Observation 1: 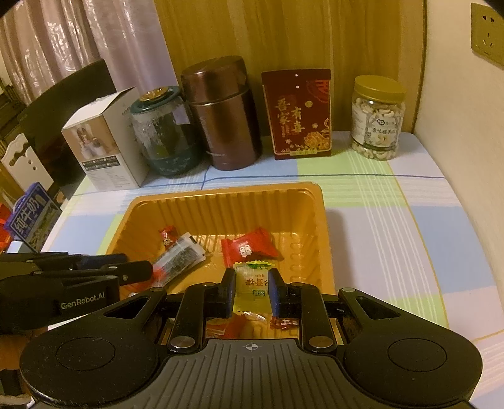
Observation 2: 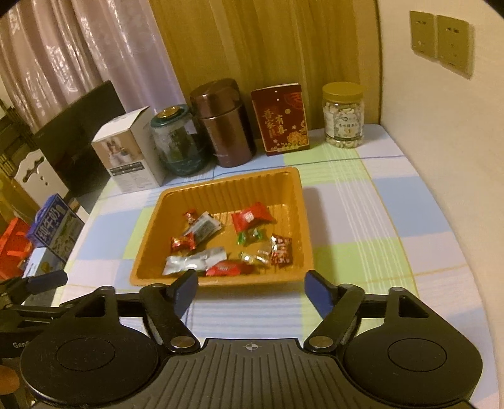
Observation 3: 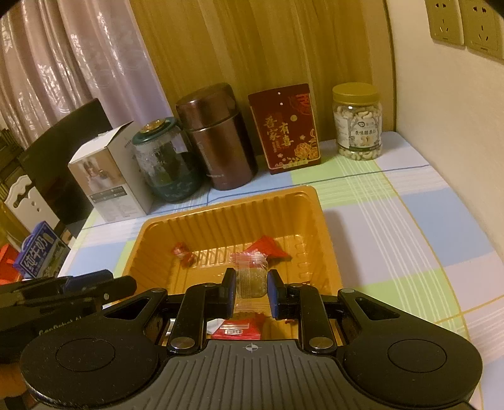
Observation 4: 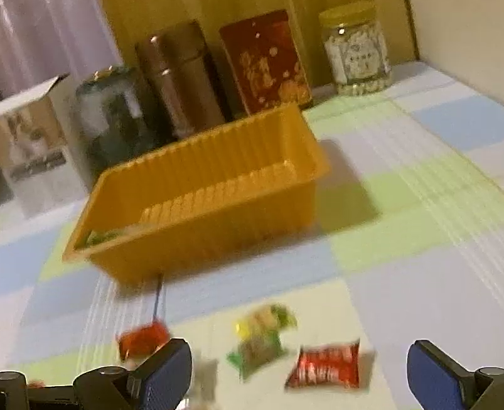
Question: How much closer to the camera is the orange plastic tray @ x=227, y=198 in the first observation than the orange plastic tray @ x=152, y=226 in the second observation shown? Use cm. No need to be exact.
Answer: 9 cm.

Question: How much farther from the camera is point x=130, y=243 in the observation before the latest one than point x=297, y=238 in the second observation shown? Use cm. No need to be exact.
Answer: 9 cm.

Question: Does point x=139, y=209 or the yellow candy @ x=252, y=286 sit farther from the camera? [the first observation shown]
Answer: Point x=139, y=209.

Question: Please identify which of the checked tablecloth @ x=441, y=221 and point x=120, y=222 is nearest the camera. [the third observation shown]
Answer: The checked tablecloth @ x=441, y=221.

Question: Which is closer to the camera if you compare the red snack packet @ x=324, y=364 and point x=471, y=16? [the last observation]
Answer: The red snack packet @ x=324, y=364.

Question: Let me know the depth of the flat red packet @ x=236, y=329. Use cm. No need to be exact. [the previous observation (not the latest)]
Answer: 21 cm.

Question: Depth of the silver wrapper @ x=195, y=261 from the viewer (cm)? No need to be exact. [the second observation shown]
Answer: 37 cm.

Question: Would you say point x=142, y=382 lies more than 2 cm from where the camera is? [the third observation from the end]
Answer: Yes.

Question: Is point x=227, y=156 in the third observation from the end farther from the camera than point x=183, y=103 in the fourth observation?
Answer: No.

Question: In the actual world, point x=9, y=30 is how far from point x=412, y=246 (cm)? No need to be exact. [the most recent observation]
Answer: 162 cm.

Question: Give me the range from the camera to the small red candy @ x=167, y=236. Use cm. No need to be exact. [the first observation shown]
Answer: 32 cm.

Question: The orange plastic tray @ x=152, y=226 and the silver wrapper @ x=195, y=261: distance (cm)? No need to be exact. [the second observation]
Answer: 10 cm.

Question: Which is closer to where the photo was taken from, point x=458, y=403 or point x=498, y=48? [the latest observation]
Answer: Point x=458, y=403.

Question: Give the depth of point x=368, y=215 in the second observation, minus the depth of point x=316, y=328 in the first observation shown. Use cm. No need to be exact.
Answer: 31 cm.

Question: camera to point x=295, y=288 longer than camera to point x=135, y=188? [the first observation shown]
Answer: No.

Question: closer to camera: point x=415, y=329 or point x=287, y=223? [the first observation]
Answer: Point x=415, y=329.

